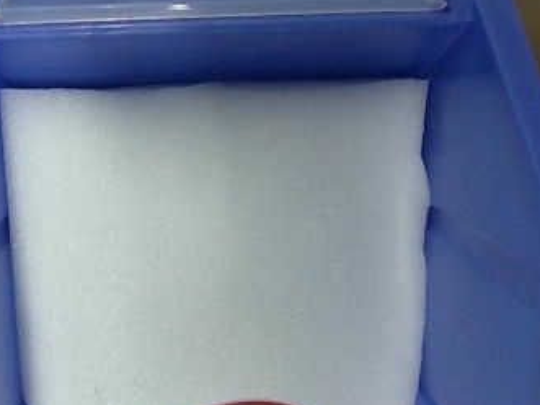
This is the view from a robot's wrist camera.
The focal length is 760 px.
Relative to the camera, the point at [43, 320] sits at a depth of 12.2in.
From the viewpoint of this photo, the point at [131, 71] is 11.4in away.
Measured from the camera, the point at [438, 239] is 12.1in away.
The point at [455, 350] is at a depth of 11.5in.
